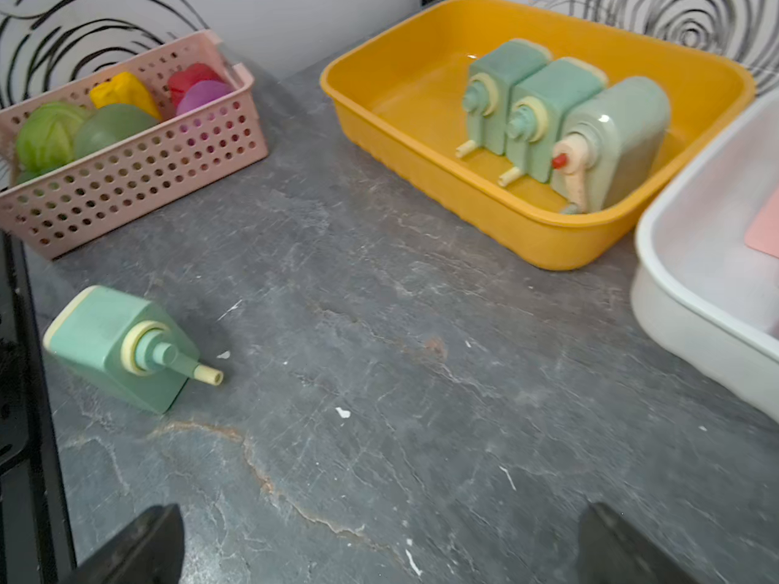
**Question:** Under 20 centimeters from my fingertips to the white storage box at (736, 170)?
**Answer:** no

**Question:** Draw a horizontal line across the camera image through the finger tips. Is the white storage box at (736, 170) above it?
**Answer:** yes

